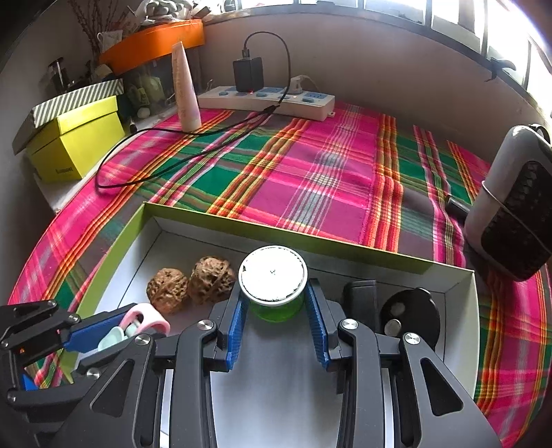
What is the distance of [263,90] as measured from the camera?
1.068 feet

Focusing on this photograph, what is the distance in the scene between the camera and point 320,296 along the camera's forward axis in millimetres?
97

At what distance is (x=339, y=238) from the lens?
0.155 metres

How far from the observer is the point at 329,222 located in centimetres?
16.5

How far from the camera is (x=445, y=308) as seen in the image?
109mm

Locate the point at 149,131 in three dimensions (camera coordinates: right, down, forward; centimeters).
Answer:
(-23.0, -18.3, 31.0)

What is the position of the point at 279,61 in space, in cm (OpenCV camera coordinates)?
(1.1, -37.7, 36.1)

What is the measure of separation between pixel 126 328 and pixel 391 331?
0.494ft

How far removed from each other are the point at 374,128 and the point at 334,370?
12.89 inches

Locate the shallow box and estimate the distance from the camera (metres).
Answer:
(221,221), 0.129 metres

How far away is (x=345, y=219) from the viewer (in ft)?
0.545

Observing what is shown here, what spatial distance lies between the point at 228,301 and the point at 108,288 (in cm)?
9.9

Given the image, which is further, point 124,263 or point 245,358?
point 124,263

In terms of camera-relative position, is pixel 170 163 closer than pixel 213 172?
No

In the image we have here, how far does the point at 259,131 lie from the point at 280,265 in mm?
222

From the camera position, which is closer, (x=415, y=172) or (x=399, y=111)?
(x=415, y=172)

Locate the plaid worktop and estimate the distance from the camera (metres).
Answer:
[328,165], 0.210 metres

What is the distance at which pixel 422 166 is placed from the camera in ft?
0.711

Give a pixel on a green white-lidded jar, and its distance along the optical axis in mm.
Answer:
(274, 283), 99 mm

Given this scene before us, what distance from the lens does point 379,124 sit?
286 mm
